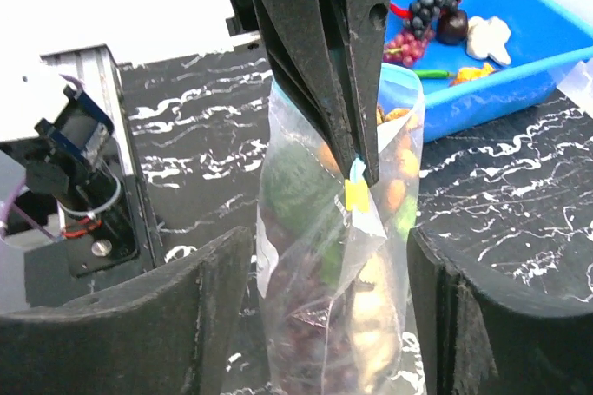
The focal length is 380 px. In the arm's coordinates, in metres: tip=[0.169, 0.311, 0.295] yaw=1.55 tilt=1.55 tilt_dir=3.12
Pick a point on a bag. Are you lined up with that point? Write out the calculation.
Bag: at (317, 258)
Spot straight below the gripper: (317, 386)
Error right in the picture: about -0.004 m
Error up in the picture: about 0.026 m
Picture right, in the arm's axes = (cos(yaw), sin(yaw)) = (cos(1.55), sin(1.55)) = (0.021, 1.000)
Picture up, in the arm's axes = (-sin(yaw), cos(yaw)) = (-1.000, 0.021)
Move = error right * picture right + error up * picture up = -0.004 * (0.021, 1.000) + 0.026 * (-1.000, 0.021) = (-0.026, -0.003) m
Target = tip + move = (0.169, 0.311) + (-0.026, -0.003) = (0.143, 0.308) m
Length of the move = sqrt((-0.026)^2 + (-0.003)^2) = 0.026 m
Lined up (within 0.02 m)? 0.026 >= 0.02, so no
